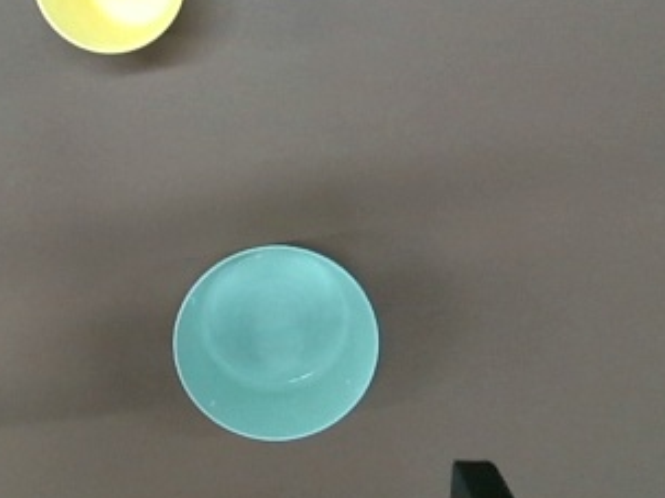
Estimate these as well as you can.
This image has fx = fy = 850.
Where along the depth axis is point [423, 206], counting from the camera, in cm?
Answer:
53.5cm.
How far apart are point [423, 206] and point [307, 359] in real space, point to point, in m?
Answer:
0.123m.
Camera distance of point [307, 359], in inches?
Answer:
21.8in.
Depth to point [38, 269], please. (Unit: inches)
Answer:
20.6in.
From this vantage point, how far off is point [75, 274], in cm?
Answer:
52.6cm.
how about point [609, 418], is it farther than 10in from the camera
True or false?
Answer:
True.
